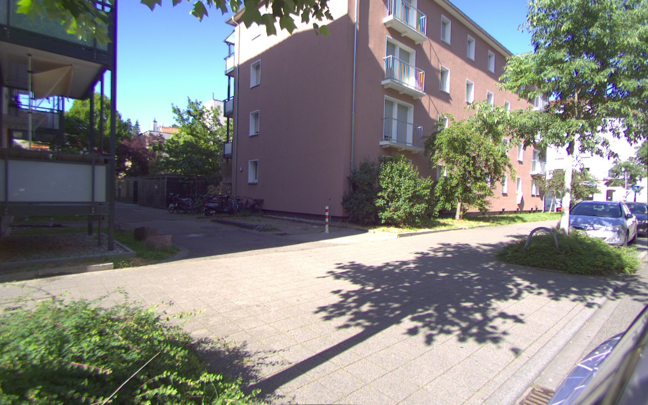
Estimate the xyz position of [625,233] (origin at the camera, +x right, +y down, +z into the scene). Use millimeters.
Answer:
(8958, 984, 9821)

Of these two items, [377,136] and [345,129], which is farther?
[377,136]

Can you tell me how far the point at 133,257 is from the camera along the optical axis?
6.63 metres

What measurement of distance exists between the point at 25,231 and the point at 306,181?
1029 centimetres

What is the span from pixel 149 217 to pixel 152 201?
10.6 meters

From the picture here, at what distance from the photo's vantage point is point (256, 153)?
64.4 ft

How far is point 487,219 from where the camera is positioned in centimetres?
1805

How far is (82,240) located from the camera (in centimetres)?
773

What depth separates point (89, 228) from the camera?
34.0 ft

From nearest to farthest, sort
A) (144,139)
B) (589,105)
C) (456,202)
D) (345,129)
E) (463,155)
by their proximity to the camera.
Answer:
(589,105)
(345,129)
(463,155)
(456,202)
(144,139)

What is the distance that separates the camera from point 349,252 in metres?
8.25

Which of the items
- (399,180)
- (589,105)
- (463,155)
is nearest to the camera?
(589,105)

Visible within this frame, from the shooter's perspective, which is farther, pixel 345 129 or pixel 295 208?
pixel 295 208

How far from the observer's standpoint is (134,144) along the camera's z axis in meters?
41.0

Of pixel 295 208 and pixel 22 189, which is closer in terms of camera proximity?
pixel 22 189

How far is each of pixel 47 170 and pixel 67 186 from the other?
15.6 inches

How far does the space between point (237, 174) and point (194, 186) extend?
5.00 meters

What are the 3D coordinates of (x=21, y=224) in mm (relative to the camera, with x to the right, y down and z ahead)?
(-10114, 855, 11377)

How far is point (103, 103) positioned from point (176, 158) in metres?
23.9

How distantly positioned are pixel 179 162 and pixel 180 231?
16.8 metres

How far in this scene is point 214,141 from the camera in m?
27.5

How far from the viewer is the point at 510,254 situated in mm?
8129

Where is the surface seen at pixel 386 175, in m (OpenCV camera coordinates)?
(2.59, -0.86, 12.92)
